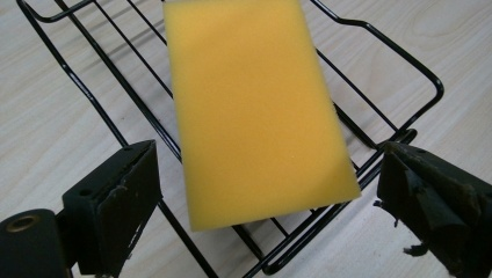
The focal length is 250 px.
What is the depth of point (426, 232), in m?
0.069
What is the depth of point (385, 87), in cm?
19.0
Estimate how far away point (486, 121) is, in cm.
18.5
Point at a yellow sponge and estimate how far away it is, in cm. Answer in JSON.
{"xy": [267, 165], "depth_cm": 10.1}
